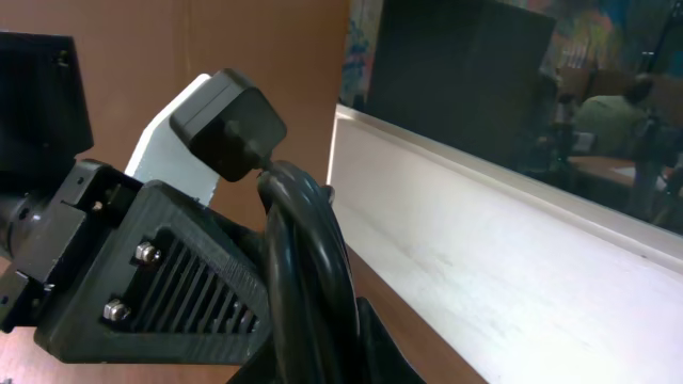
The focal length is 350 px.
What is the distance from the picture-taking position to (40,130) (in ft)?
0.539

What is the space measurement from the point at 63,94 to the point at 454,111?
3.334 ft

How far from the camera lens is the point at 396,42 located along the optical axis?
1.049 meters

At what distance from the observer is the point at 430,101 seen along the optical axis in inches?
42.13

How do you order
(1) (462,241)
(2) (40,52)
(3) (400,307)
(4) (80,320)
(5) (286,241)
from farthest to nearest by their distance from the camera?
(3) (400,307)
(1) (462,241)
(2) (40,52)
(4) (80,320)
(5) (286,241)

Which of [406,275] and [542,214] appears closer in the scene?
[542,214]

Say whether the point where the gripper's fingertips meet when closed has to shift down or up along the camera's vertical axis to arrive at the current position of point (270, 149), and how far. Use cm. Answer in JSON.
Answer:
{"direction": "up", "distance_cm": 5.8}

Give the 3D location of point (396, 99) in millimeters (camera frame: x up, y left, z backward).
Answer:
(291, -184, -1108)

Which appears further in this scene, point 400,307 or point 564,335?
point 400,307

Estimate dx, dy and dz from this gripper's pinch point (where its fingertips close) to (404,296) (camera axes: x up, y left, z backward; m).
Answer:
(-0.230, -0.166, -0.773)

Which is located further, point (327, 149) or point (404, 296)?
point (327, 149)

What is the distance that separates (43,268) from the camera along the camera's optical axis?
4.78 inches

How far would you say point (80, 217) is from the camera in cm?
12.6

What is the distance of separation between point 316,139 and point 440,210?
0.483 metres

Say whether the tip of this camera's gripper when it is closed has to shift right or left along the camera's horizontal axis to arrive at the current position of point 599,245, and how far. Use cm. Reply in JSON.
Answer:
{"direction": "right", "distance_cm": 37.0}

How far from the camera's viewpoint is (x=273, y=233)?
0.272ft

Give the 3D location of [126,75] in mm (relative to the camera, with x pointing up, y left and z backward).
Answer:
(257, 473, -765)

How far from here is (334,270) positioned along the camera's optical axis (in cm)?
8.0

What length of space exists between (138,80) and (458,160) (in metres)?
0.727

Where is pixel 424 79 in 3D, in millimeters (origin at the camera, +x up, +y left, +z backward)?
(355, -272, -1104)

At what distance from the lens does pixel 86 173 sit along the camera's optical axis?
0.432ft

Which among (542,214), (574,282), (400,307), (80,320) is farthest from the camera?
(400,307)

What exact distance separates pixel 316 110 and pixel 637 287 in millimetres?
829

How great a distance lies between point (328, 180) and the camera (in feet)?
3.804

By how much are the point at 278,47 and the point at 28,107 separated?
81.4 cm

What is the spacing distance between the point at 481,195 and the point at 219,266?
2.020ft

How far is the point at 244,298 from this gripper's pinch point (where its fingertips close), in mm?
37
